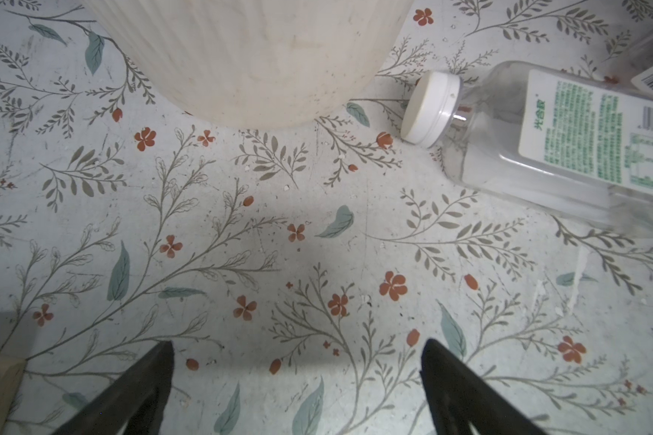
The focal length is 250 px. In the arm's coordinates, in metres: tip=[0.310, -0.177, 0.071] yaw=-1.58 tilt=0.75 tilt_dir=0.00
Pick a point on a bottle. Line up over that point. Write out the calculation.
Bottle: pixel (545, 139)
Where the gripper would land: (296, 328)
Gap right in the picture ≈ 0.132 m
Gap up in the picture ≈ 0.091 m
Picture right, in the arm's axes = (cos(yaw), sin(yaw)) = (cos(-1.58), sin(-1.58)) = (-0.009, -1.000)
Picture up, in the arm's axes = (-sin(yaw), cos(yaw)) = (1.000, -0.009)
Move = gap right × picture right + gap up × picture up = 0.132 × (-0.009, -1.000) + 0.091 × (1.000, -0.009) = (0.090, -0.133) m
New position = tip + move = (0.310, -0.177) + (0.090, -0.133) = (0.400, -0.310) m
Length of the move = √(0.090² + (-0.133)²) = 0.161 m
Lined up before moving (within 0.02 m)? 0.161 ≥ 0.02, so no
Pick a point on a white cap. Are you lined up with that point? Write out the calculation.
White cap: pixel (435, 96)
Where the gripper would land: (296, 328)
Gap right in the picture ≈ 0.078 m
Gap up in the picture ≈ 0.117 m
Picture right, in the arm's axes = (cos(yaw), sin(yaw)) = (cos(-1.58), sin(-1.58)) = (-0.009, -1.000)
Picture up, in the arm's axes = (-sin(yaw), cos(yaw)) = (1.000, -0.009)
Move = gap right × picture right + gap up × picture up = 0.078 × (-0.009, -1.000) + 0.117 × (1.000, -0.009) = (0.116, -0.079) m
New position = tip + move = (0.310, -0.177) + (0.116, -0.079) = (0.426, -0.256) m
Length of the move = √(0.116² + (-0.079)²) = 0.140 m
Lined up (within 0.02 m)? 0.140 ≥ 0.02, so no
